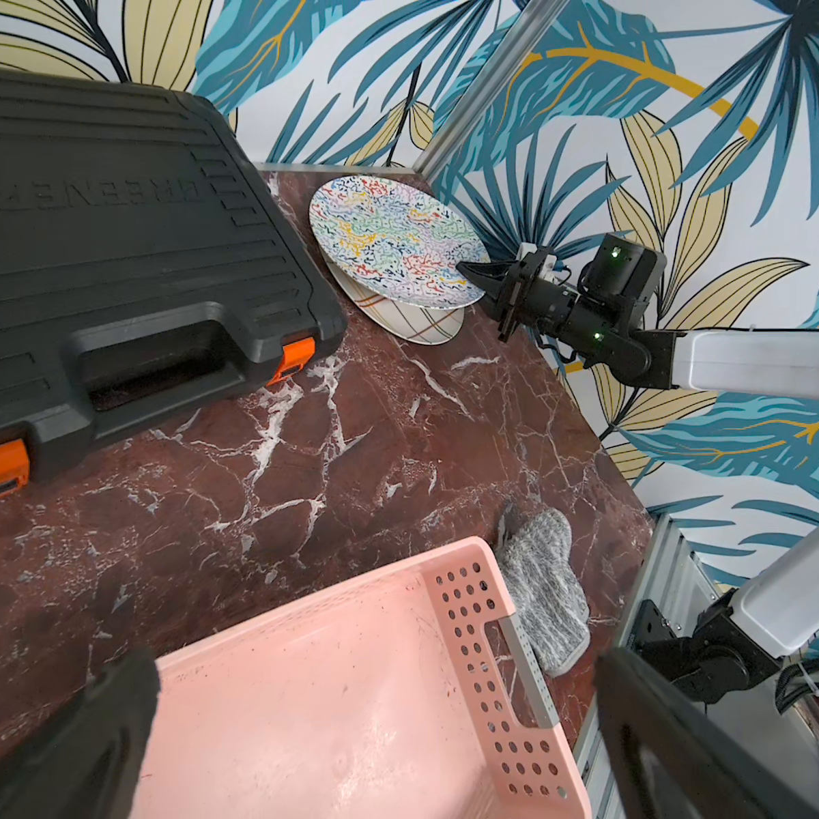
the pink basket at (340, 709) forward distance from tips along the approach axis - 15 centimetres.
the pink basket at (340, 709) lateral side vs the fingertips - Left.
